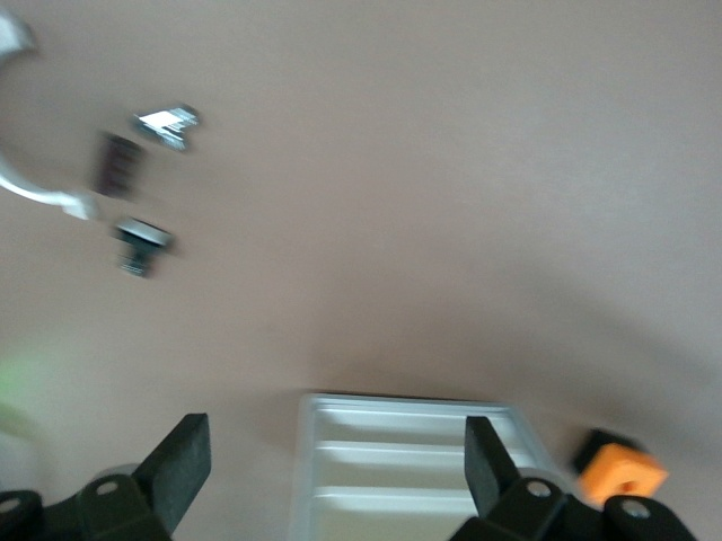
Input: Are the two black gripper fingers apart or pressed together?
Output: Apart
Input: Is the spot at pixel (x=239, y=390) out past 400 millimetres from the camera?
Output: Yes.
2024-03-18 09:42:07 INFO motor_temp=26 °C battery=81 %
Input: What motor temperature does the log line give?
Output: 26 °C
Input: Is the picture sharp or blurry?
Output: Blurry, especially toward the top
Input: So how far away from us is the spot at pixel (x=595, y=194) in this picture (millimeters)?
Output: 503
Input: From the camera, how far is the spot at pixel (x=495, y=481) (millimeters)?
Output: 113
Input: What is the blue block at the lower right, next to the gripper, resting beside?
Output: The block at the lower right is orange and black, not blue, and it sits beside the right gripper finger.
